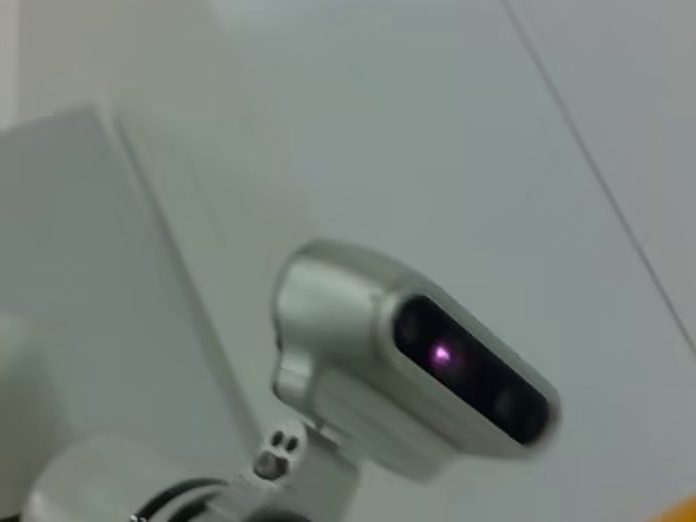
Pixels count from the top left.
- Report the depth value at the spot at (428,406).
- About 15.3 inches from the camera.
- How far from the camera would you say the spot at (339,229) is?
- The depth is 40.1 inches.
- Estimate the distance from the camera to the spot at (68,351).
- 57.6 inches.
- Find the depth of the spot at (553,81).
- I'd say 27.7 inches.
- please estimate depth for the spot at (259,358)
- It's about 51.7 inches away.
- i need the depth for the spot at (70,174)
- The spot at (70,174) sits about 60.7 inches away.
